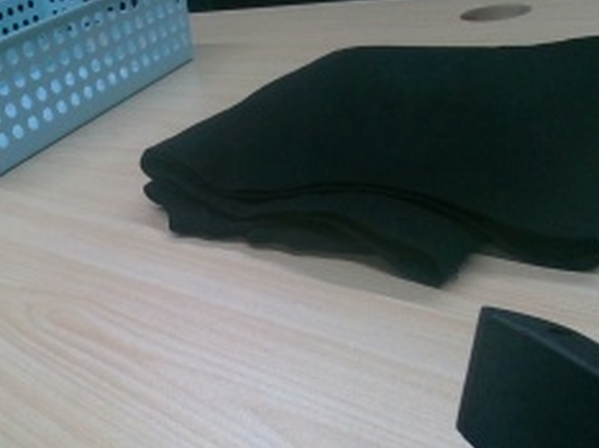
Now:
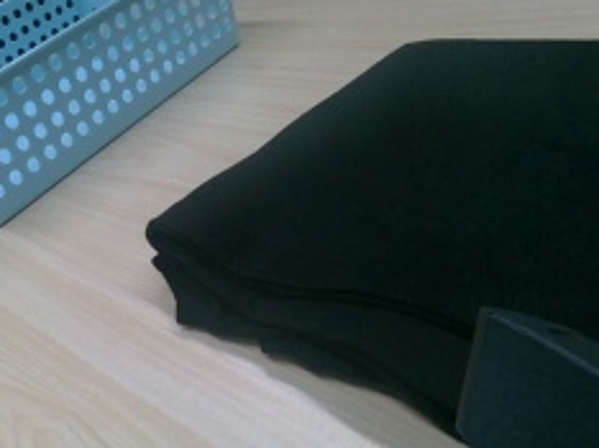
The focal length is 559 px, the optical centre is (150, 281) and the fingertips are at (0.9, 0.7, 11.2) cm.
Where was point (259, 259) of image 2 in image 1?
[241, 176]
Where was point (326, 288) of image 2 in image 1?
[300, 186]
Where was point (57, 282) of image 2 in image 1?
[50, 218]
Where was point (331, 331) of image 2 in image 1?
[309, 208]
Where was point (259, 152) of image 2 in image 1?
[232, 108]
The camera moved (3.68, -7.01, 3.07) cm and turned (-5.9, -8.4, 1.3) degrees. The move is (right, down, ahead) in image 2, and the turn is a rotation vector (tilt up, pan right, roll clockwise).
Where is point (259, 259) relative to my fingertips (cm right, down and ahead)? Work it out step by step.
Match in image 1: (241, 176)
Lens distortion: small
Without the rotation = (241, 176) rotated by (5.9, 8.4, -1.3) degrees = (328, 107)
Shift in y = 107 - 259 = -152 px
Pixels from centre = 107 - 281 = -174 px
Depth = (focal length * move down - pixels from centre * move ahead) / shift = (559 * (-7.01) - (-174) * 3.07) / (-152) = (-3918.59 - (-534.18)) / (-152) = -3384.41 / (-152) = 22.3 cm
Right of the camera = (x - centre x) * depth / focal length = (259 - 150) * 22.3 / 559 = 4.3 cm
Down from the camera = (y - centre y) * depth / focal length = (259 - 281) * 22.3 / 559 = -0.9 cm
From the fingertips = (right, down, depth) - fingertips = (4.3, -0.9, 22.3) - (0.9, 0.7, 11.2) = (3.4, -1.6, 11.1) cm
Would closing now pinch that exact spot? no
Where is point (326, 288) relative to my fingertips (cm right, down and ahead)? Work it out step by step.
Match in image 1: (300, 186)
Lens distortion: small
Without the rotation = (300, 186) rotated by (5.9, 8.4, -1.3) degrees = (394, 114)
Shift in y = 114 - 288 = -174 px
Pixels from centre = 114 - 281 = -167 px
Depth = (focal length * move down - pixels from centre * move ahead) / shift = (559 * (-7.01) - (-167) * 3.07) / (-174) = (-3918.59 - (-512.69)) / (-174) = -3405.9 / (-174) = 19.6 cm
Right of the camera = (x - centre x) * depth / focal length = (326 - 150) * 19.6 / 559 = 6.2 cm
Down from the camera = (y - centre y) * depth / focal length = (288 - 281) * 19.6 / 559 = 0.2 cm
From the fingertips = (right, down, depth) - fingertips = (6.2, 0.2, 19.6) - (0.9, 0.7, 11.2) = (5.3, -0.5, 8.4) cm
Would closing now pinch that exact spot? no
